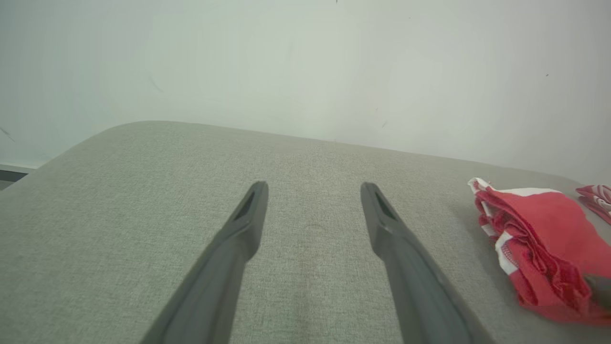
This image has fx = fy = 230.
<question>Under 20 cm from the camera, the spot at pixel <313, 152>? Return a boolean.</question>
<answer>False</answer>
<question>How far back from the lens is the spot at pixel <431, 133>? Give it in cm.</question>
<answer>64.4</answer>
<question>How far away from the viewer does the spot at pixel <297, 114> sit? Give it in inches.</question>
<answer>23.9</answer>
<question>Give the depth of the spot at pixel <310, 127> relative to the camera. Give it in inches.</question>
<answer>24.7</answer>
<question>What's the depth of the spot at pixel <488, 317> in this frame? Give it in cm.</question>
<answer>19.2</answer>
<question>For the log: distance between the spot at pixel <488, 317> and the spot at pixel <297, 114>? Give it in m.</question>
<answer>0.540</answer>
